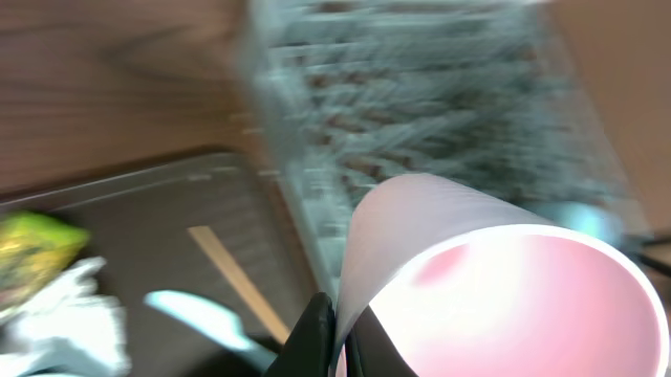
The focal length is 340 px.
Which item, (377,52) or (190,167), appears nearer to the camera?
(190,167)

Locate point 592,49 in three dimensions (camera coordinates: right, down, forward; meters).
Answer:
(0.529, -0.290, 0.699)

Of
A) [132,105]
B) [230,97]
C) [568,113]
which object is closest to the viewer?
[132,105]

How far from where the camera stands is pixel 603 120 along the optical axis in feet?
2.340

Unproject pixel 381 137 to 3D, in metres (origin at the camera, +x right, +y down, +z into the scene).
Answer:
(0.057, -0.068, 0.450)

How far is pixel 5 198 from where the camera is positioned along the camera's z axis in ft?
0.875

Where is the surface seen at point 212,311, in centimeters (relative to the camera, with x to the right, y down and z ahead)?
(-11.4, 11.1, 30.8)

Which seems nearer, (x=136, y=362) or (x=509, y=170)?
(x=136, y=362)

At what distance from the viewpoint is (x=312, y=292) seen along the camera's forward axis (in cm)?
35.7

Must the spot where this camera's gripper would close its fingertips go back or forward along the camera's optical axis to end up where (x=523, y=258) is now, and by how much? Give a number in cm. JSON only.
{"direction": "forward", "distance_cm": 1.9}

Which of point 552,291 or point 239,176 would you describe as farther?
point 239,176

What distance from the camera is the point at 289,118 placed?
1.051 ft

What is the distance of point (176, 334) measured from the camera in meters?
0.294

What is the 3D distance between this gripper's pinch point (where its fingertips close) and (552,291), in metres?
0.068

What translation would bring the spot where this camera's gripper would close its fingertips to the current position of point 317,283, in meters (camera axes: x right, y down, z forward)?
(-0.021, 0.066, 0.264)

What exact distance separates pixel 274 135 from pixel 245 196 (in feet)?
0.229

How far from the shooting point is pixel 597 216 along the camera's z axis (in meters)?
0.423

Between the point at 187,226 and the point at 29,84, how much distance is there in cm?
18.2

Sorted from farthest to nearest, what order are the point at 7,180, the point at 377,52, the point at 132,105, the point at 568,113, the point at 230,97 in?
the point at 568,113
the point at 377,52
the point at 230,97
the point at 132,105
the point at 7,180

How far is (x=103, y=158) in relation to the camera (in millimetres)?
306

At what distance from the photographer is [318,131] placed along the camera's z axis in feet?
1.340

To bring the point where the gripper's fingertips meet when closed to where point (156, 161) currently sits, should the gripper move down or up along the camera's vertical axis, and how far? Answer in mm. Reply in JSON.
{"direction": "up", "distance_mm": 60}

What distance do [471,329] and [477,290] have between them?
15mm

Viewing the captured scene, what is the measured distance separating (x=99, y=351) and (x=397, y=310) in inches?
9.41

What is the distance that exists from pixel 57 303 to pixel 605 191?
2.293 feet

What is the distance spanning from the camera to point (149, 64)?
0.347 metres

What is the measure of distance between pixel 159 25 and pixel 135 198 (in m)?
0.193
